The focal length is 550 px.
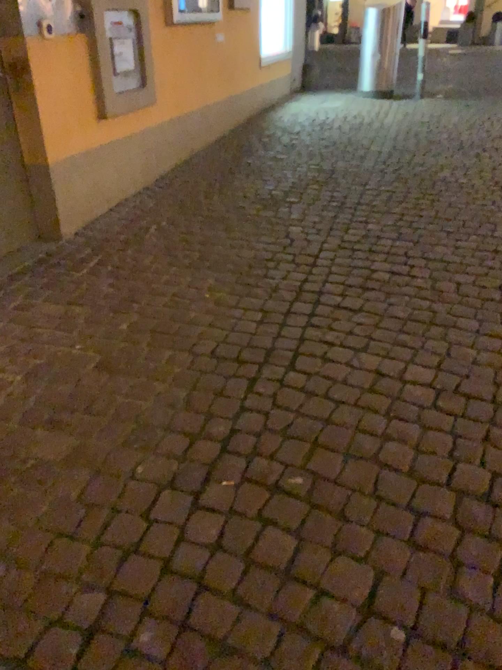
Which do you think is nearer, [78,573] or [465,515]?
[78,573]

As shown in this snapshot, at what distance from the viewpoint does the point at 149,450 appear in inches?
67.6

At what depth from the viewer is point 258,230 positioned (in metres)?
3.31

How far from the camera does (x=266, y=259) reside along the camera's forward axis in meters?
2.95

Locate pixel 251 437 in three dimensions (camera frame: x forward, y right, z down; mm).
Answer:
(1765, 4, 353)

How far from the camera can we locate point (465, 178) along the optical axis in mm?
4055

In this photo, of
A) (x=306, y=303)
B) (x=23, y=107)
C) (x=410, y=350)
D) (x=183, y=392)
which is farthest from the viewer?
(x=23, y=107)

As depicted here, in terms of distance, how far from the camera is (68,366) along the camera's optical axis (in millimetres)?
2088

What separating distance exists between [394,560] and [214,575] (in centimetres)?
44

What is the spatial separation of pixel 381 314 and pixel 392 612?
139 cm

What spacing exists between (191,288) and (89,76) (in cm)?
153

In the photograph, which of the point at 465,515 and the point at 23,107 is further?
the point at 23,107

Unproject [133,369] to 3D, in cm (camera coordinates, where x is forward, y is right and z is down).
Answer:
(208, -44, 16)

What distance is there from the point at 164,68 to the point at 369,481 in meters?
3.65

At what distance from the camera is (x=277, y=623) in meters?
1.23

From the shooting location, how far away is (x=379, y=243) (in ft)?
10.1

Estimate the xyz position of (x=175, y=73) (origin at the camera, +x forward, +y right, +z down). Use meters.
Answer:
(4.32, -0.59, -2.01)

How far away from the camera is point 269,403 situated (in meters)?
1.90

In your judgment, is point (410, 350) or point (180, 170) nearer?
point (410, 350)

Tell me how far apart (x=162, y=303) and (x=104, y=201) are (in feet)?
4.64

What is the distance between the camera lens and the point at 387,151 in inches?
190

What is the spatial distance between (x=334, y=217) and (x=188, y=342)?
65.2 inches

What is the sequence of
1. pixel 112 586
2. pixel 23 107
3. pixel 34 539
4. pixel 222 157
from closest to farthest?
pixel 112 586 → pixel 34 539 → pixel 23 107 → pixel 222 157
